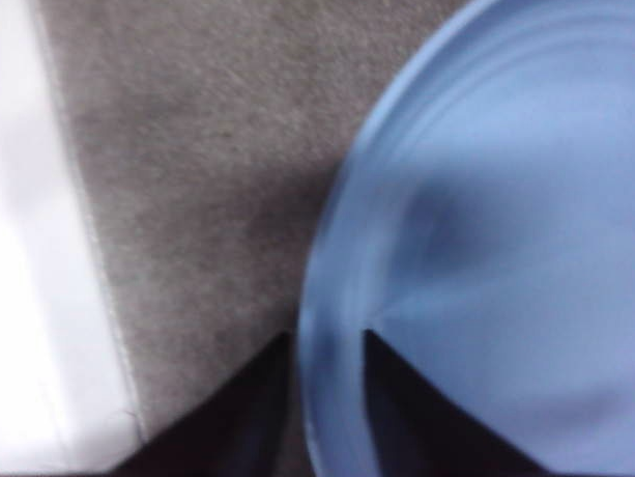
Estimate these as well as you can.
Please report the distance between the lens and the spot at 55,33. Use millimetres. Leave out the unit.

109

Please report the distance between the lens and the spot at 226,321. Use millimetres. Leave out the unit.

128

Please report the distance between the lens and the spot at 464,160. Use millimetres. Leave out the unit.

124

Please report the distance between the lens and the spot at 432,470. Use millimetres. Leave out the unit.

67

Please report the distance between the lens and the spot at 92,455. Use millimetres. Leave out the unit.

127

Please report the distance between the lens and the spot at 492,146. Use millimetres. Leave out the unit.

125

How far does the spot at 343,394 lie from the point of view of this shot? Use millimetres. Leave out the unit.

124

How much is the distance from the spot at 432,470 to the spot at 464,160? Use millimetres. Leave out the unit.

82

